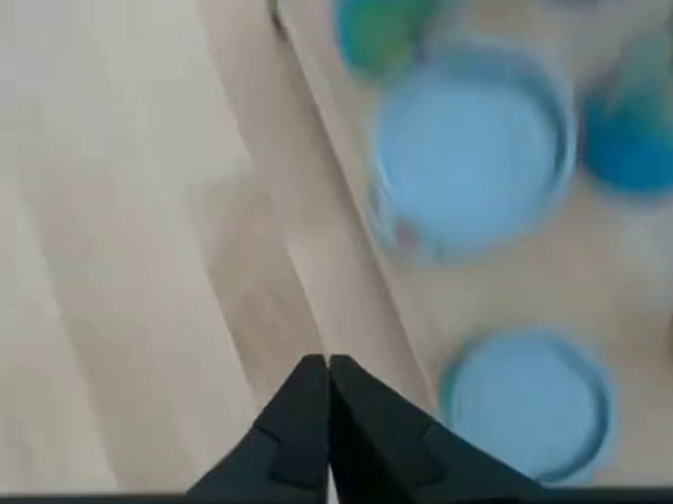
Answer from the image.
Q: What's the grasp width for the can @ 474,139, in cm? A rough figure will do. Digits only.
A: 6
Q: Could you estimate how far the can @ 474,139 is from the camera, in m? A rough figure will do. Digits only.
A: 0.16
